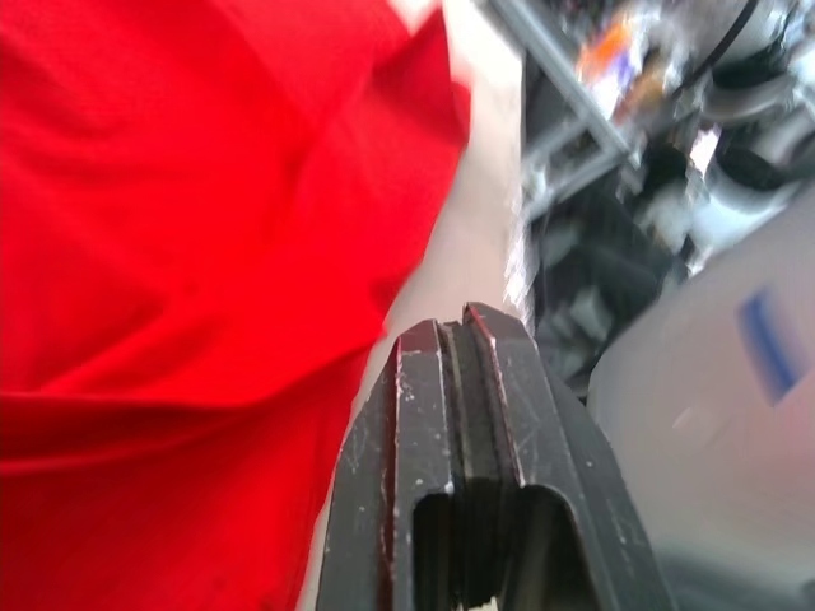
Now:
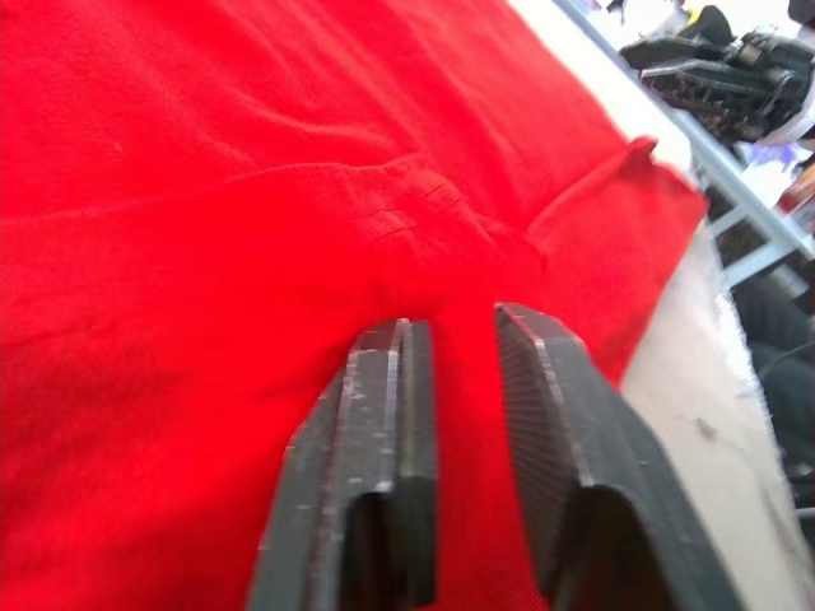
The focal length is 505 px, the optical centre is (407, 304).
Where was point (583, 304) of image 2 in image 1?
[355, 289]
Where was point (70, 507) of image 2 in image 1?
out of view
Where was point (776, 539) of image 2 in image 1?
hidden
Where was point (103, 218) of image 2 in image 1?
out of view
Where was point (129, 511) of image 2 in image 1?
out of view
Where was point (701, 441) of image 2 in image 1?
hidden
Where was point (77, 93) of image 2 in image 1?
out of view
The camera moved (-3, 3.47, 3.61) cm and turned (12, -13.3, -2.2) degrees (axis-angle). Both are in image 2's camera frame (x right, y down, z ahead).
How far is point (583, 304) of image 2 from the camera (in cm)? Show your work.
Match in image 1: (355, 289)
Lens distortion: small
Corrected for the turn = (355, 289) rotated by (-12, 13.3, 2.2) degrees = (472, 397)
Disparity in x = 472 - 583 = -111 px
Pixels from centre = 472 - 407 = 65 px
Depth = (focal length * move right - pixels from centre * move ahead) / disparity = (505 * (-3) - 65 * 3.61) / (-111) = (-1515 - 234.65) / (-111) = -1749.65 / (-111) = 15.8 cm
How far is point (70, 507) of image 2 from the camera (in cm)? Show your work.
Match in image 1: out of view, so can't triangulate
Depth: about 6.2 cm
